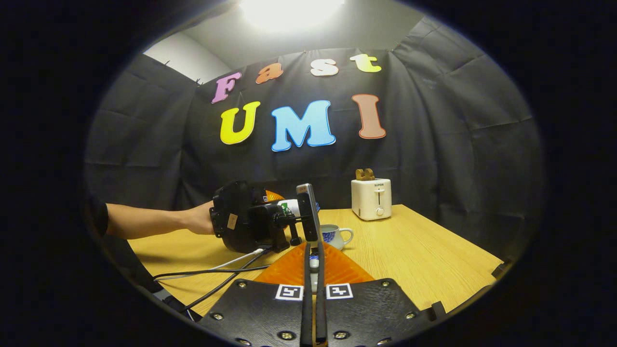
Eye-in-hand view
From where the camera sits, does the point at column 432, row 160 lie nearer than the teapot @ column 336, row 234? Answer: no
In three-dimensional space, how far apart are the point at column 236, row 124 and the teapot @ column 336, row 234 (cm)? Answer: 92.1 centimetres
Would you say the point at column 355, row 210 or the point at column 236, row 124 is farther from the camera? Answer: the point at column 236, row 124
